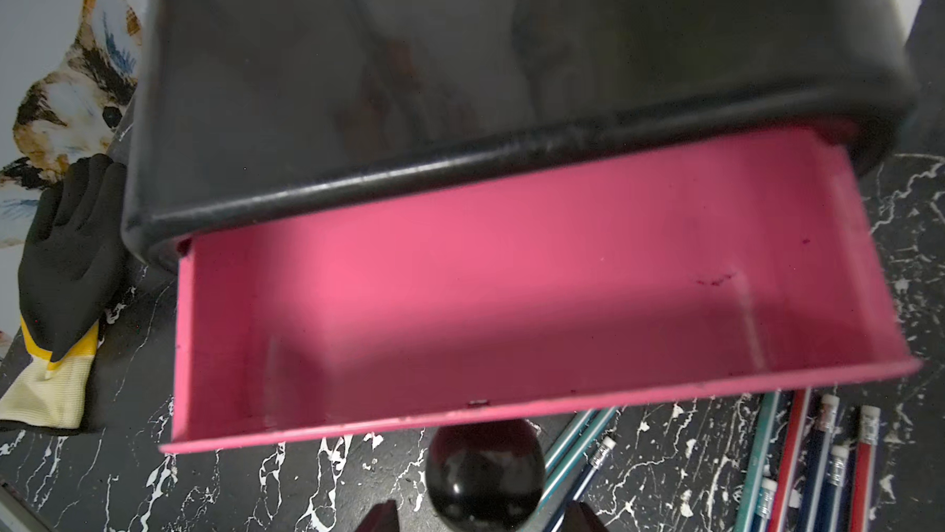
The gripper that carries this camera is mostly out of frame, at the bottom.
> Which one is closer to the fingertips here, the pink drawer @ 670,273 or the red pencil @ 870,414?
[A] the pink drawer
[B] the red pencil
A
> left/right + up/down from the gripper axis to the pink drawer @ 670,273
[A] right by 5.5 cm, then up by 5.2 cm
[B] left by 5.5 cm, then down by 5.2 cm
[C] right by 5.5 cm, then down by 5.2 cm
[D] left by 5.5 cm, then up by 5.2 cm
A
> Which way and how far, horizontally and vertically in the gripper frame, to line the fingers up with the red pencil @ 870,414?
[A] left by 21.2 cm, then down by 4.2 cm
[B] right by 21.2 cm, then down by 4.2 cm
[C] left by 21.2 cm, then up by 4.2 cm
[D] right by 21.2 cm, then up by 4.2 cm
B
